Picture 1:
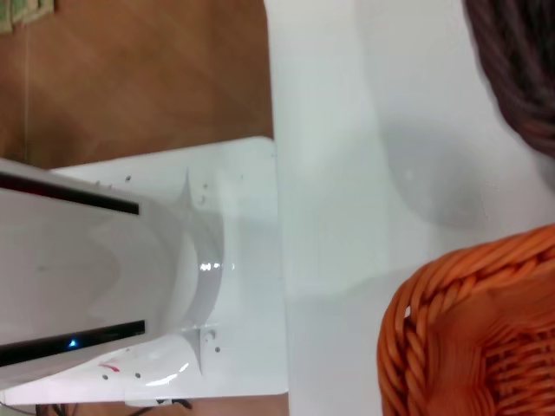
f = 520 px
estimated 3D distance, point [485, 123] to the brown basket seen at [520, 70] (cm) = 2.8
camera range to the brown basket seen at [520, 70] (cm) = 24.2
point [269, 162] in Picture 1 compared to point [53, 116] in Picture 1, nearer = point [269, 162] in Picture 1
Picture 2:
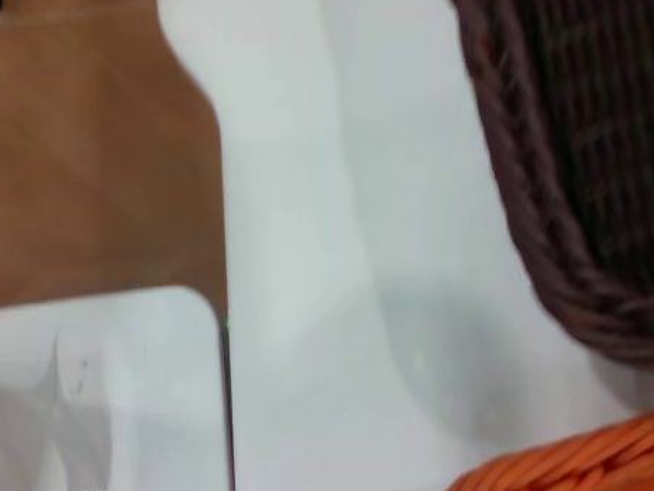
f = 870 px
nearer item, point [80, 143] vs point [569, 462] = point [569, 462]
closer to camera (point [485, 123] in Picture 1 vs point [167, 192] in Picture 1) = point [485, 123] in Picture 1
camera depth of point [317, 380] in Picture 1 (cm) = 26.8
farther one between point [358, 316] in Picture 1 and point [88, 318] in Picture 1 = point [88, 318] in Picture 1
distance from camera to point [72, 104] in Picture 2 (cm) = 125.3
